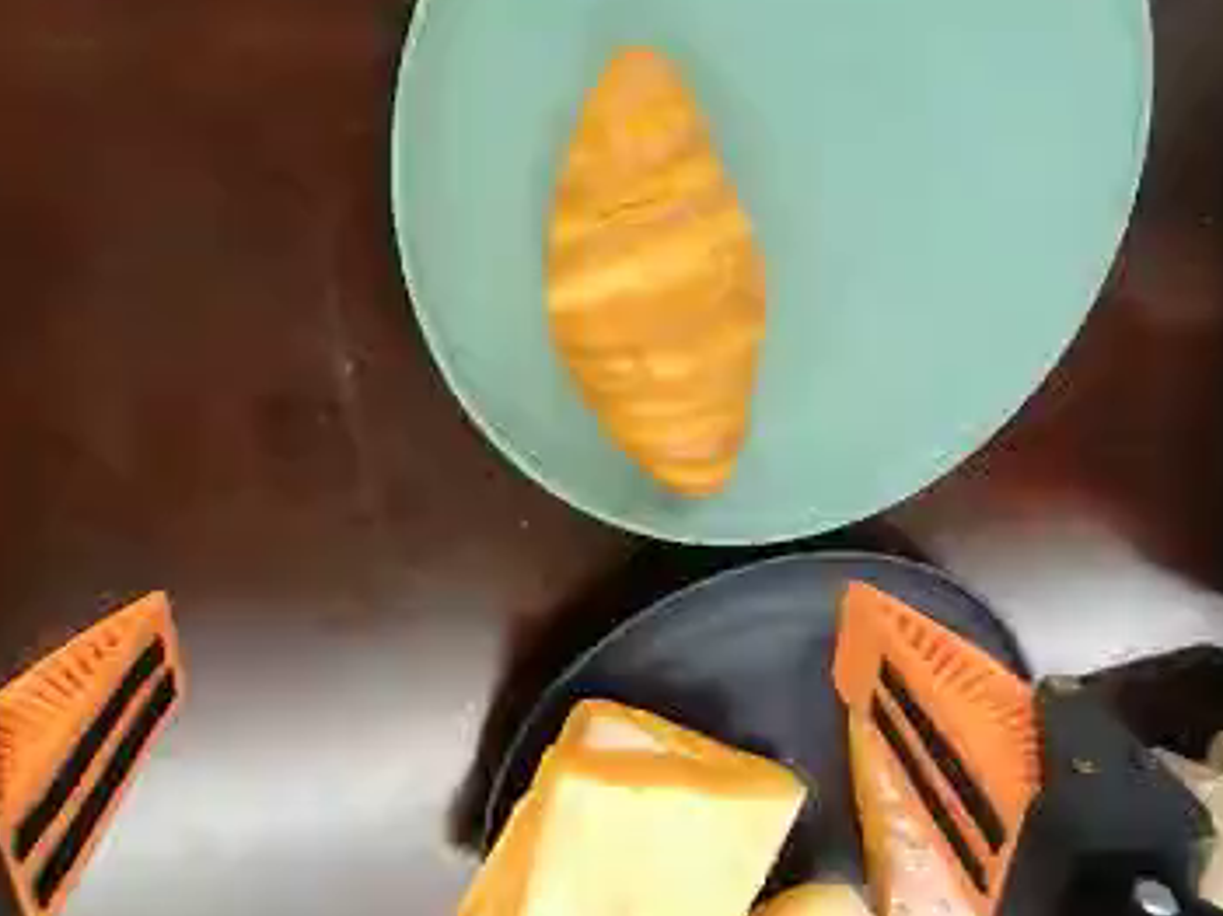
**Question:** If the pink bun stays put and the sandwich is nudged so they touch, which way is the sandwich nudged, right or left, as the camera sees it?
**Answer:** right

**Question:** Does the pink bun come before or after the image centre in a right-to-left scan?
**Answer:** before

